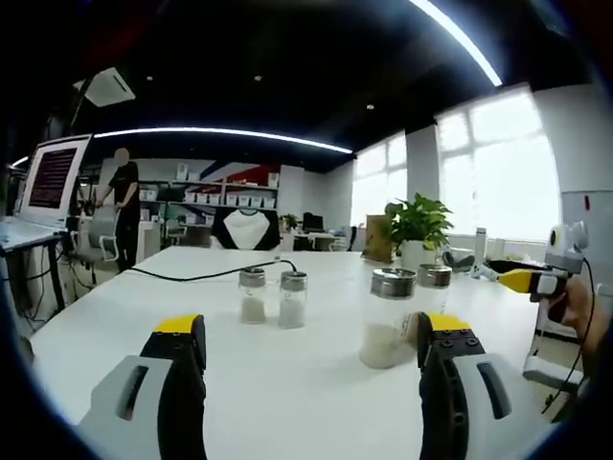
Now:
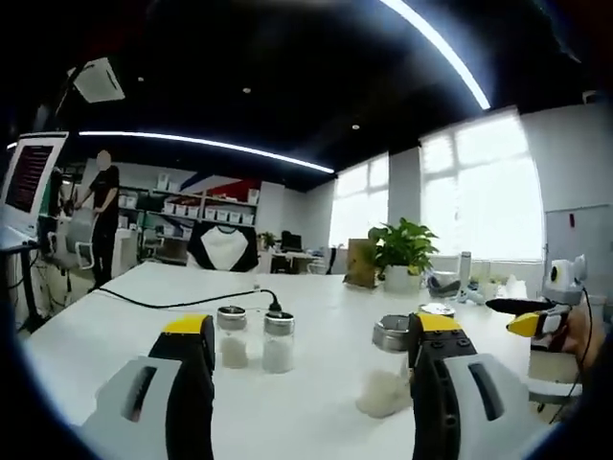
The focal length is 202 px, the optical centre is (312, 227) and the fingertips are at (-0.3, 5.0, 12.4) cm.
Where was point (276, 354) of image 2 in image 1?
[291, 311]
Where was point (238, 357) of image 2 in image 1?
[256, 314]
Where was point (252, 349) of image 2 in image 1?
[270, 308]
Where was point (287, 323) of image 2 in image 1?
[301, 279]
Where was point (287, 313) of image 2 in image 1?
[301, 272]
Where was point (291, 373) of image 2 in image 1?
[303, 329]
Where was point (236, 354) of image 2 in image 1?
[254, 312]
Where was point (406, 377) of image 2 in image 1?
[403, 329]
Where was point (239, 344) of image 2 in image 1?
[258, 303]
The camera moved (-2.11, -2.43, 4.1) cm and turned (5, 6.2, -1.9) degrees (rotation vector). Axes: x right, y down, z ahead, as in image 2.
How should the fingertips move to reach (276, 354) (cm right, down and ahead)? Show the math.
In image 1: (291, 311)
Lens distortion: too large to triangulate
Depth ≈ 24.2 cm
Right of the camera ≈ -5.2 cm
Down from the camera ≈ 17.8 cm
From the fingertips = (right, down, depth) - fingertips = (-5.2, 17.8, 24.2) - (-0.3, 5.0, 12.4) = (-4.9, 12.8, 11.8) cm
Between the fingers? no
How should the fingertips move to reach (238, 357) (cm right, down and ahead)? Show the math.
In image 1: (256, 314)
Lens distortion: too large to triangulate
Depth ≈ 23.6 cm
Right of the camera ≈ -10.9 cm
Down from the camera ≈ 19.0 cm
From the fingertips = (right, down, depth) - fingertips = (-10.9, 19.0, 23.6) - (-0.3, 5.0, 12.4) = (-10.6, 14.0, 11.2) cm
Between the fingers? no
